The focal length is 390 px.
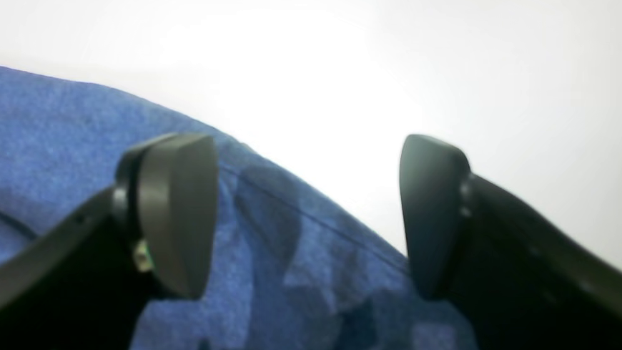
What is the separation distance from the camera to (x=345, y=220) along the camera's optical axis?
0.172m

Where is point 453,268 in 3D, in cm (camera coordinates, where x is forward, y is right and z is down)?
(8.5, 3.2, 2.1)

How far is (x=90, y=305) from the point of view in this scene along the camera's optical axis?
71 millimetres

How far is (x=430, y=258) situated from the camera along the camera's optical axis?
92 millimetres

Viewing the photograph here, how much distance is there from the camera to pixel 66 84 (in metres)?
0.201

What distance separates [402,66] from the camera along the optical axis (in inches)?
6.85

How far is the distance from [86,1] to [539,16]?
216 mm

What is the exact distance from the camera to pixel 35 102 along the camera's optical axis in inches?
8.01

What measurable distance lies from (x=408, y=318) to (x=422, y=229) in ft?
0.269

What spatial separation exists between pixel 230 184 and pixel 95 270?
0.108 metres

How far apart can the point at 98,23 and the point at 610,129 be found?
0.242 meters

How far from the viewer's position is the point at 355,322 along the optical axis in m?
0.166

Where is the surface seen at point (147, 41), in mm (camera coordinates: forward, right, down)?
(197, -80, -66)

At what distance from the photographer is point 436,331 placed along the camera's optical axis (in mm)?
161

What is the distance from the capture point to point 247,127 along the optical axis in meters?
0.185

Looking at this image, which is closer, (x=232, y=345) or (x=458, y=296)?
(x=458, y=296)

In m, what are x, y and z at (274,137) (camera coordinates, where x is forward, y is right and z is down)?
(0.182, -0.016, -0.017)

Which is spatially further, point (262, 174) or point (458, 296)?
point (262, 174)

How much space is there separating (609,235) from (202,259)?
0.523ft

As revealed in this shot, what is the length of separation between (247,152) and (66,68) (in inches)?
4.19

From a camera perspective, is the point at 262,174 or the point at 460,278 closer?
the point at 460,278
